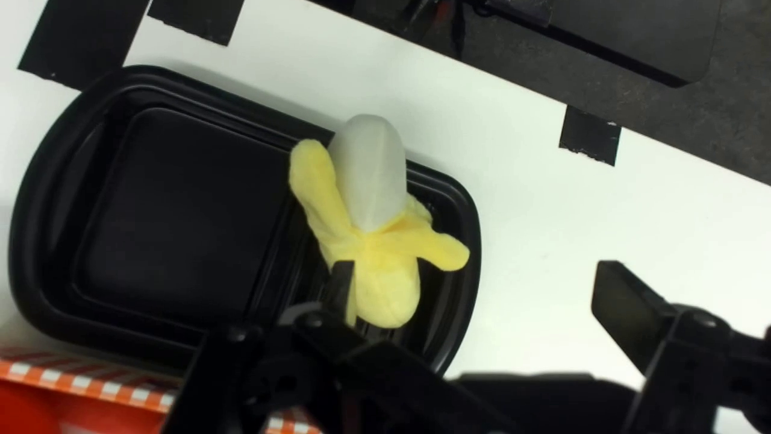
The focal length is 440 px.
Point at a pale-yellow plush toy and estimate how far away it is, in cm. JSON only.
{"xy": [383, 251], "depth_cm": 22.5}
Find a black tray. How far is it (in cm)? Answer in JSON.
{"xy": [164, 248], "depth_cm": 26.2}
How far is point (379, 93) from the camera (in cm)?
29.7
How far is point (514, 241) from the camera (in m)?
0.314
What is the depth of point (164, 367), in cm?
23.1
